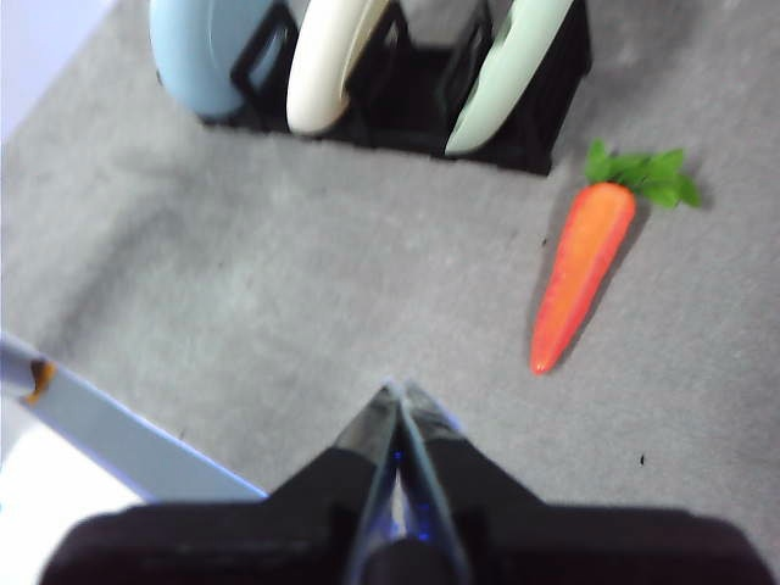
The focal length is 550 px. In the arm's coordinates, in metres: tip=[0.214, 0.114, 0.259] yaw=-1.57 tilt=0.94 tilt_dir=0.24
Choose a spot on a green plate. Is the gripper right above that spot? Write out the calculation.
Green plate: at (506, 73)
Where the gripper would land: (521, 530)
Error right in the picture ≈ 0.032 m (as if seen from straight overhead; perspective puts the point's pixel left of the landing spot)
Error up in the picture ≈ 0.237 m
Picture right, in the arm's axes = (cos(yaw), sin(yaw)) = (cos(-1.57), sin(-1.57)) = (0.001, -1.000)
Picture up, in the arm's axes = (-sin(yaw), cos(yaw)) = (1.000, 0.001)
Move = error right × picture right + error up × picture up = 0.032 × (0.001, -1.000) + 0.237 × (1.000, 0.001) = (0.237, -0.032) m
Goal = tip + move = (0.214, 0.114) + (0.237, -0.032) = (0.451, 0.082) m
Distance to move = √(0.237² + (-0.032)²) = 0.239 m
Lined up (within 0.02 m)? 0.239 ≥ 0.02, so no
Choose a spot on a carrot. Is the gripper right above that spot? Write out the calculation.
Carrot: at (580, 276)
Where the gripper would land: (521, 530)
Error right in the picture ≈ 0.059 m
Error up in the picture ≈ 0.150 m
Picture right, in the arm's axes = (cos(yaw), sin(yaw)) = (cos(-1.57), sin(-1.57)) = (0.001, -1.000)
Picture up, in the arm's axes = (-sin(yaw), cos(yaw)) = (1.000, 0.001)
Move = error right × picture right + error up × picture up = 0.059 × (0.001, -1.000) + 0.150 × (1.000, 0.001) = (0.150, -0.059) m
Goal = tip + move = (0.214, 0.114) + (0.150, -0.059) = (0.364, 0.055) m
Distance to move = √(0.150² + (-0.059)²) = 0.161 m
Lined up (within 0.02 m)? 0.161 ≥ 0.02, so no
